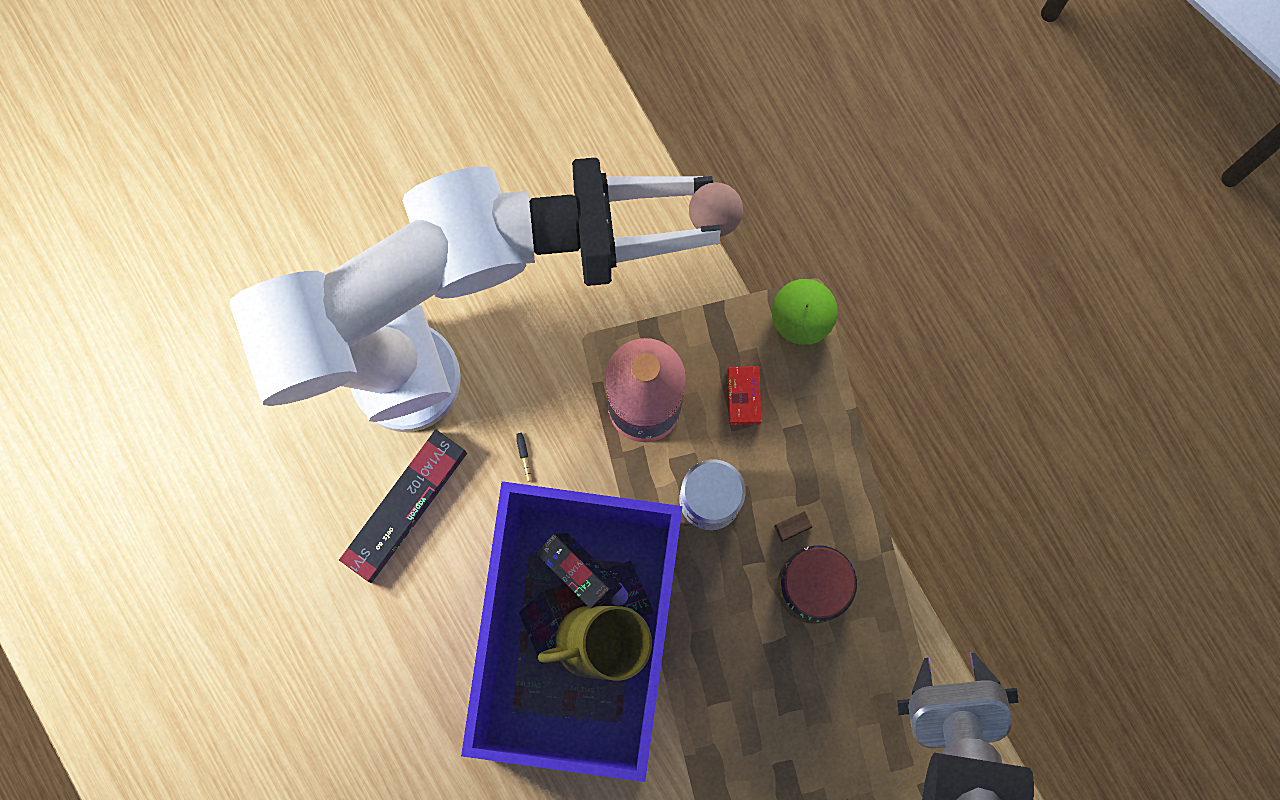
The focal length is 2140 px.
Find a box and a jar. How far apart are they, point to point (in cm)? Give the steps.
Box: pixel (403, 506), depth ≈ 252.2 cm
Jar: pixel (817, 584), depth ≈ 245.1 cm
Offset across the image ≈ 48.9 cm
Depth offset = 252.2 - 245.1 = 7.1 cm
Distance = √(offset across the image² + depth offset²) = √(48.9² + 7.1²) = 49.4 cm
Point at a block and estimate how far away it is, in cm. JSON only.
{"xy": [793, 526], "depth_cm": 253.0}
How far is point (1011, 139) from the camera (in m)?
3.324
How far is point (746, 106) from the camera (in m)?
3.331
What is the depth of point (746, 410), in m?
2.553
